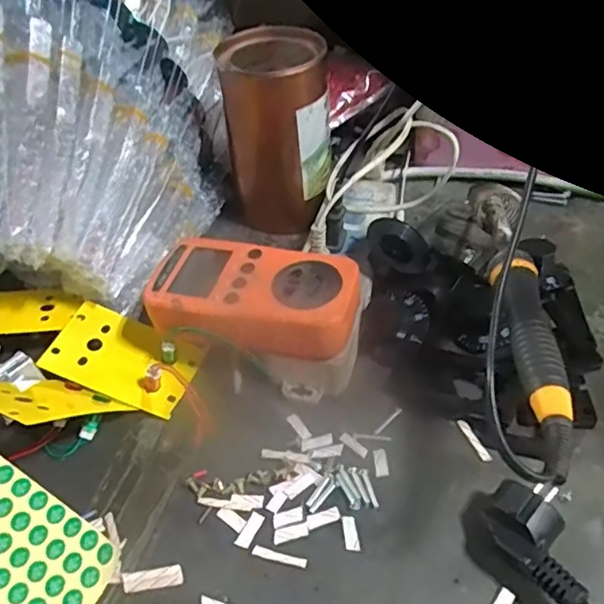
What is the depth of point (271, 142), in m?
0.425
